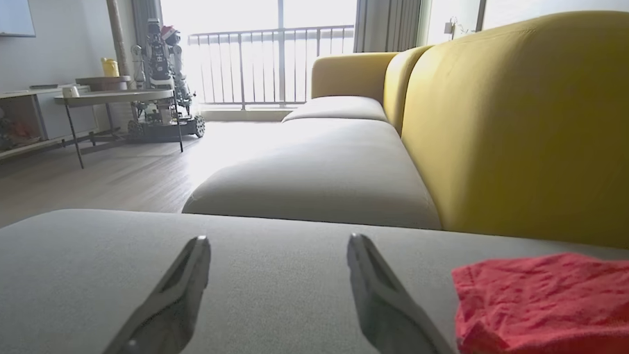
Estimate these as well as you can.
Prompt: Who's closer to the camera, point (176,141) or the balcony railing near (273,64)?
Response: point (176,141)

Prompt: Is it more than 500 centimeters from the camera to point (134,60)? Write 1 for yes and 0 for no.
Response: 0

